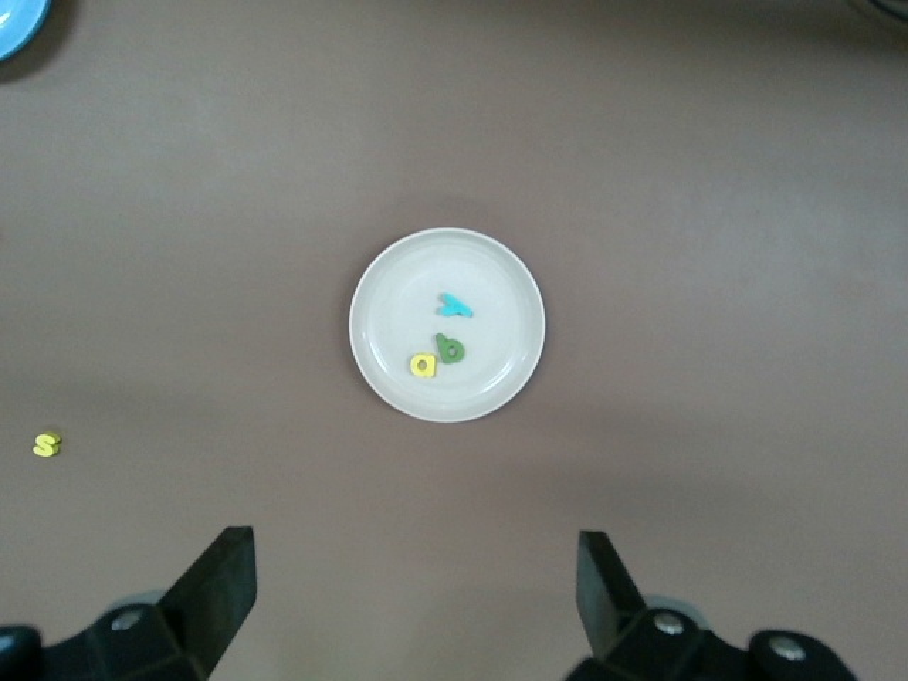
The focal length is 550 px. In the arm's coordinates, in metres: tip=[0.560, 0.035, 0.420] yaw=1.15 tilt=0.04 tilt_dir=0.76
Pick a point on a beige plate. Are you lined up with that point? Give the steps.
Beige plate: at (380, 372)
Going straight down, the gripper lands at: (427, 347)
Offset right in the picture ≈ -0.048 m
Offset up in the picture ≈ -0.025 m
Picture right, in the arm's axes = (cos(yaw), sin(yaw)) = (cos(1.15), sin(1.15)) = (0.408, 0.913)
Picture up, in the arm's axes = (-sin(yaw), cos(yaw)) = (-0.913, 0.408)
Move = offset right * picture right + offset up * picture up = -0.048 * (0.408, 0.913) + (-0.025) * (-0.913, 0.408) = (0.003, -0.054) m
Target = tip + move = (0.560, 0.035) + (0.003, -0.054) = (0.563, -0.019) m
Distance to move = sqrt(0.003^2 + (-0.054)^2) = 0.054 m
Lined up (within 0.02 m)? 0.054 >= 0.02, so no
